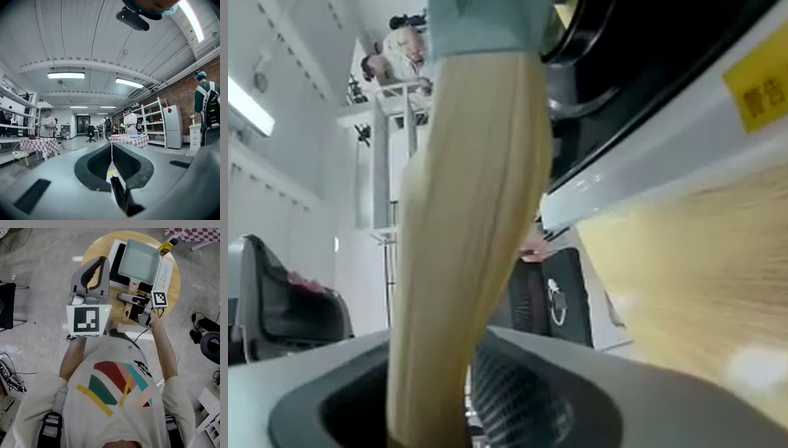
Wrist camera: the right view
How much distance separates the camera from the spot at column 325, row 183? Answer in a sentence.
It's roughly 3.07 m from the lens.

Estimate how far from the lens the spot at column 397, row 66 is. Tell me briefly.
Depth: 1.97 m.

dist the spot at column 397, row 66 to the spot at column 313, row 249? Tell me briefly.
Roughly 2.54 m.

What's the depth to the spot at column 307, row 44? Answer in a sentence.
That's 2.56 m.

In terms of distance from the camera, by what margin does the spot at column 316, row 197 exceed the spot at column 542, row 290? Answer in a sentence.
The spot at column 316, row 197 is farther by 1.22 m.

